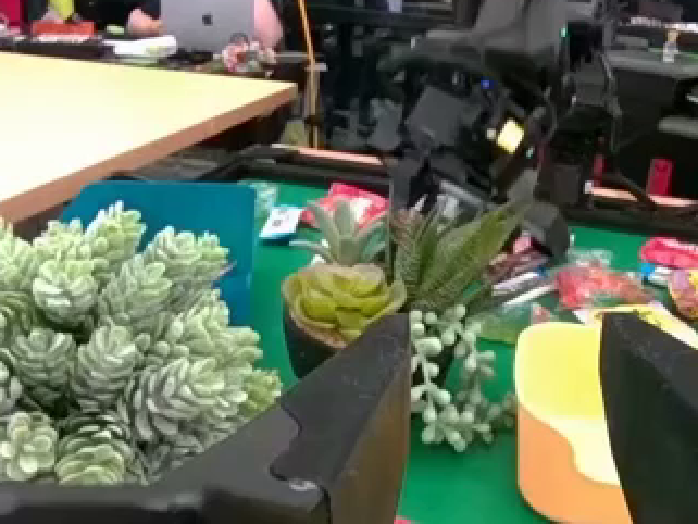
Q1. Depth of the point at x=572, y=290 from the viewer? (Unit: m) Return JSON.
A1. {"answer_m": 0.543}

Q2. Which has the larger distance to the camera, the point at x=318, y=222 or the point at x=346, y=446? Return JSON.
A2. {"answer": "point at x=318, y=222"}

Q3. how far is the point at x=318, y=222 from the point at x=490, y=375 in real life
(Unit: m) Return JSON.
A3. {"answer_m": 0.130}

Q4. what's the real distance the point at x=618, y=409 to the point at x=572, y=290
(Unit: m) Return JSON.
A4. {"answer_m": 0.471}

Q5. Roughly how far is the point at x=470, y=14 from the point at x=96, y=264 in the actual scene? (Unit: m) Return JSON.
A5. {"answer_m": 1.118}

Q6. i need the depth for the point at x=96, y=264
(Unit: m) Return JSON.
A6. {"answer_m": 0.251}

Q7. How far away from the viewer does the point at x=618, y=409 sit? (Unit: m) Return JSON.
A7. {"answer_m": 0.093}

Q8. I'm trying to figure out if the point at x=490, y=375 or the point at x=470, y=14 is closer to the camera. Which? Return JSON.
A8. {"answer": "point at x=490, y=375"}

